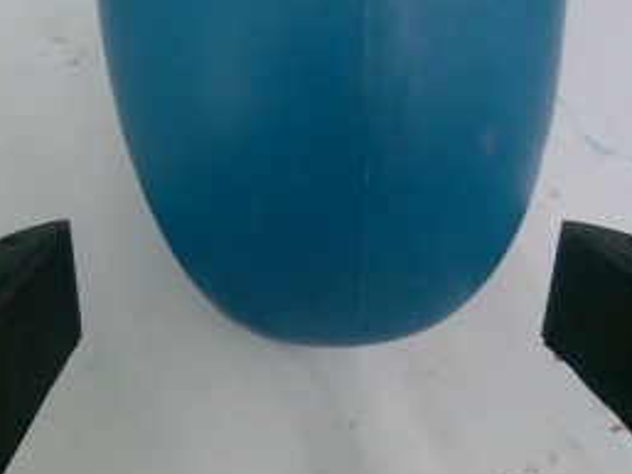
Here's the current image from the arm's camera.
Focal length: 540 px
Query: Tell me the depth offset from pixel (397, 337) to pixel (596, 278).
Result: 2.4 cm.
Query: Which has the lower depth value, pixel (28, 69) or pixel (333, 114)?
Result: Pixel (333, 114).
Query: From where this photo was taken, how far away is pixel (537, 435)?
Result: 20.8 cm.
Query: what depth is pixel (402, 352) at
Result: 20.7 cm.
Query: Checking: how far is pixel (97, 97) from my camera right now?
Result: 21.3 cm.
Query: Can you estimate how far pixel (596, 278) is from pixel (333, 114)?
Result: 6.2 cm.
Query: If I drew a straight line from pixel (28, 69) to pixel (537, 435), how long would it be?
Result: 24.9 cm.
